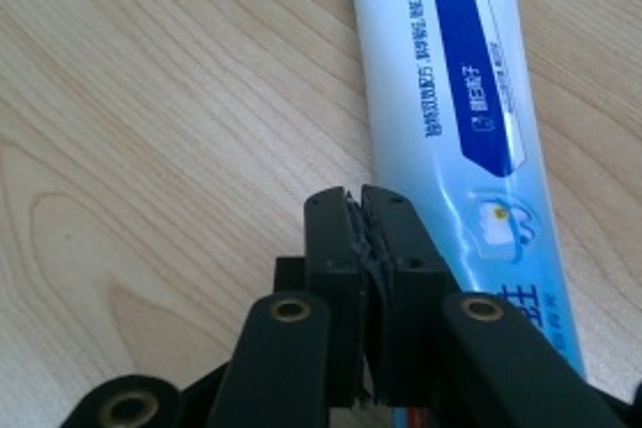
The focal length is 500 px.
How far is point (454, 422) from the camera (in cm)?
6.8
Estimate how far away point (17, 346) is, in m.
0.137
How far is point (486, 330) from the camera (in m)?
0.065
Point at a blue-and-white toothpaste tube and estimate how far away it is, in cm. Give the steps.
Pixel: (452, 111)
Endpoints: (375, 163), (536, 135)
Size in pixels = √((536 − 375)² + (163 − 135)²) = 163 px
Real size ≈ 3.8 cm
Depth = focal length × real size / size in pixels = 500 × 3.8 / 163 = 11.7 cm
